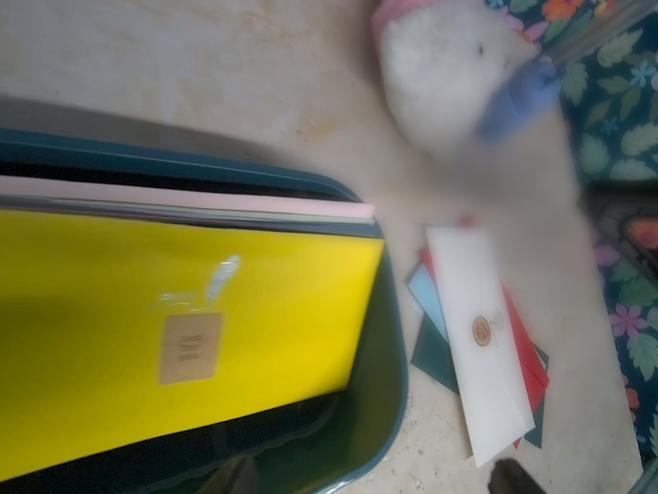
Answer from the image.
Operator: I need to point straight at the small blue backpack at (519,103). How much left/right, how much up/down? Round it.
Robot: 17 cm to the right, then 7 cm up.
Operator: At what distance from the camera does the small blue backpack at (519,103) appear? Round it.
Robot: 42 cm.
